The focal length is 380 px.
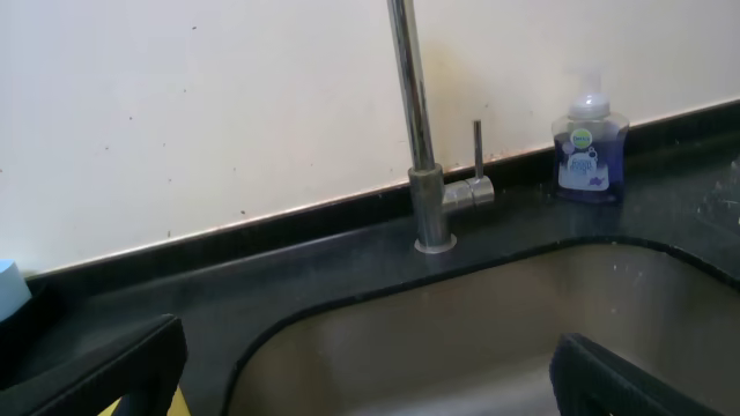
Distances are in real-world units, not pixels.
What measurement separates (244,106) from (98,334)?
31.1 cm

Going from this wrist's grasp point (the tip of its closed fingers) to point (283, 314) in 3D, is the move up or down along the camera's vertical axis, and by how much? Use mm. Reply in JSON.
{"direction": "down", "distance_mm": 72}

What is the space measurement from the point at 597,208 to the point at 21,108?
669 mm

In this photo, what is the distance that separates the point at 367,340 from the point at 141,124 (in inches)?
14.19

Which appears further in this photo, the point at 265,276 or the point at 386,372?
the point at 265,276

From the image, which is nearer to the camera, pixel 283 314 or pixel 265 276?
pixel 283 314

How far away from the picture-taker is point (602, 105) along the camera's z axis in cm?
43.9

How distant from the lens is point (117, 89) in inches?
16.77

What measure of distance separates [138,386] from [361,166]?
0.436m

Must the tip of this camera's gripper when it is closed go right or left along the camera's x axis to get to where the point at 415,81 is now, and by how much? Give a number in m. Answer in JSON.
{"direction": "right", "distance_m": 0.047}

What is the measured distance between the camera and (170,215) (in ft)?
1.596

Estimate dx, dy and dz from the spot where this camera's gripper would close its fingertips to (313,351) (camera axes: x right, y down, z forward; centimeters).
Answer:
(-5.6, 11.0, 29.3)

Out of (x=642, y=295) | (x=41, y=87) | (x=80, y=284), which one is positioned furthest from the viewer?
(x=80, y=284)

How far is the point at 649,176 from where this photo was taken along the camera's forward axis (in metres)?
0.492

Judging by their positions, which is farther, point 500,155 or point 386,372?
point 500,155

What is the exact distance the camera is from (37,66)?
1.335 feet

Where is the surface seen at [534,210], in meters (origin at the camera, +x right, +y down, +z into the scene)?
(0.209, -0.001, 0.473)

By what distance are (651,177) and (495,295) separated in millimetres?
280

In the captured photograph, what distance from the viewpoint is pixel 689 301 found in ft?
1.134

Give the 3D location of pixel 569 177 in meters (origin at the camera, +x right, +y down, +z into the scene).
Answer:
(0.253, -0.043, 0.474)

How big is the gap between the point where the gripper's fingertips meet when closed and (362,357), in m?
0.338

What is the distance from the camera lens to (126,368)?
7.3cm

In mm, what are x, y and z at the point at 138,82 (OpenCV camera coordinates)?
(-261, -147, 427)

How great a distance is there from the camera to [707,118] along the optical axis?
21.37 inches

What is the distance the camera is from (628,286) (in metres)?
0.392

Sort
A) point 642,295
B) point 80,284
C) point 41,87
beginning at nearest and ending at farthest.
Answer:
point 642,295 < point 41,87 < point 80,284

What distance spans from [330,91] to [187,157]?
19.3 cm
